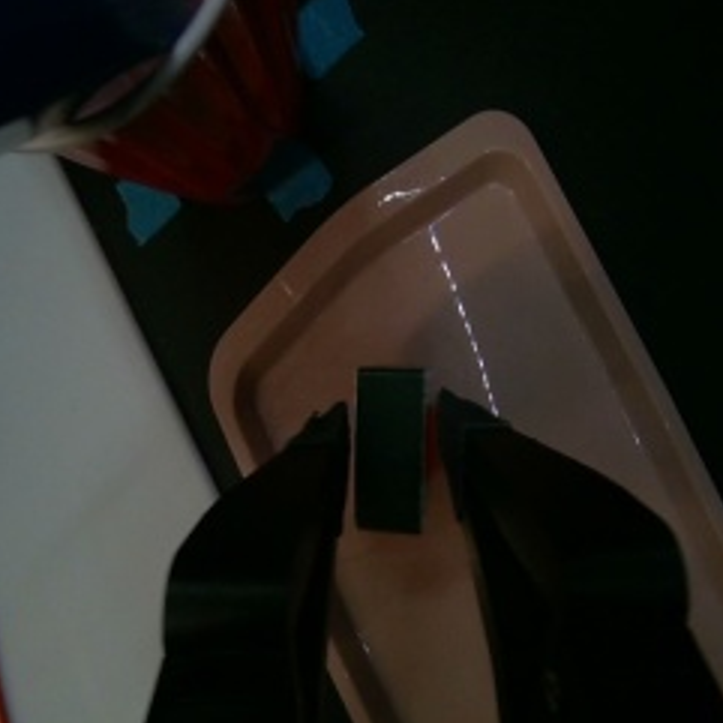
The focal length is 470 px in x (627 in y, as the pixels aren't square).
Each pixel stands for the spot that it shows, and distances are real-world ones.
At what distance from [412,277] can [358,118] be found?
5.4cm

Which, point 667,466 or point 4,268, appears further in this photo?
point 4,268

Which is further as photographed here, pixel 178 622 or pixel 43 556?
pixel 43 556

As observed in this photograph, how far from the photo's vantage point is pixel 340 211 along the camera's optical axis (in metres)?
0.181

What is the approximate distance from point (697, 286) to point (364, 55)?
148 mm

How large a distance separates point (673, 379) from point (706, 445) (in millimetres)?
22

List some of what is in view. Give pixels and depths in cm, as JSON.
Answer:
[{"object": "pink plate", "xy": [565, 313], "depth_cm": 17.9}]

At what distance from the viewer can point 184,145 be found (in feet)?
0.406

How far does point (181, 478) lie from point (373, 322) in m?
0.092

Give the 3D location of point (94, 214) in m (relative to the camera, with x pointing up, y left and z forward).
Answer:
(0.047, 0.114, 0.202)

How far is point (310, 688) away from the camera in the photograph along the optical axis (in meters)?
0.097

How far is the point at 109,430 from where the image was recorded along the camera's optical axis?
0.196m

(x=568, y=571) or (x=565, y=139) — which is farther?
(x=565, y=139)

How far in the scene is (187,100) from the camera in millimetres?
110

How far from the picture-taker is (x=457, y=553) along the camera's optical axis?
0.591ft

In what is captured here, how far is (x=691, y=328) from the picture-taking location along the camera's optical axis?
0.175 metres

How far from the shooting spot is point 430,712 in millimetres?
179

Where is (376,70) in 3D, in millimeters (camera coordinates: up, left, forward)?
(89, -6, 192)
